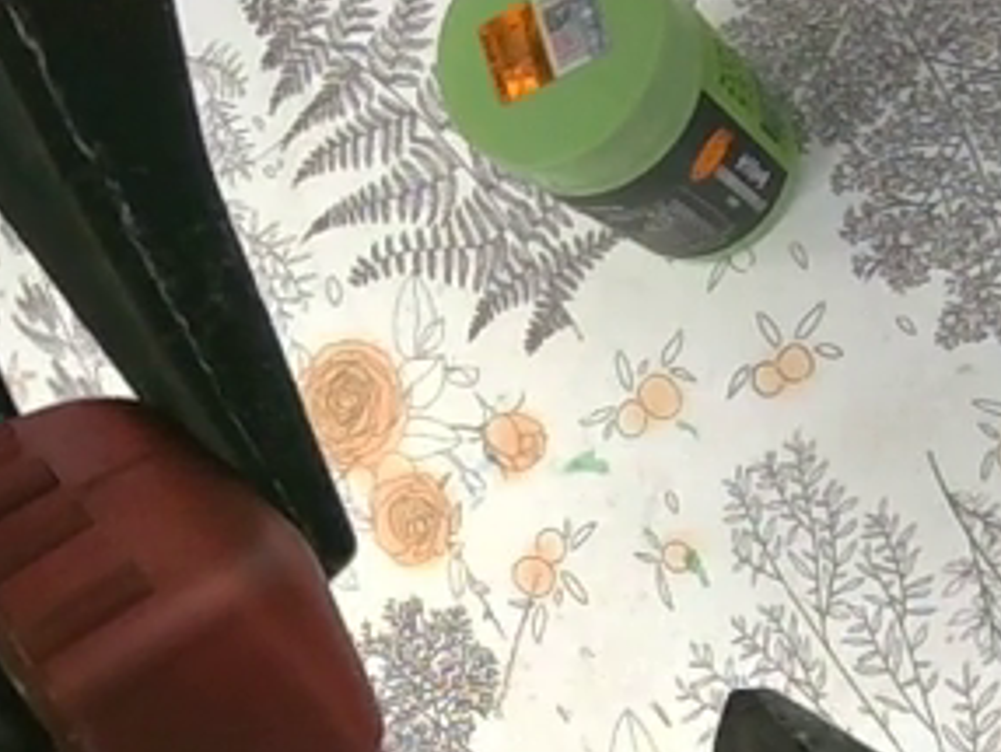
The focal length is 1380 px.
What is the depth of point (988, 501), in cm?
33.0
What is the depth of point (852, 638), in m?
0.345
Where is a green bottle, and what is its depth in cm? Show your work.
Position in the image: (586, 78)
Edges: (533, 183), (702, 15)
Apparent size = √((702 − 533)² + (183 − 15)²) = 238 px
Actual size ≈ 4.8 cm
Distance from the camera = focal length × actual size ÷ apparent size = 1380 × 4.8 ÷ 238 = 27.8 cm
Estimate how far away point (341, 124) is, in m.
0.420
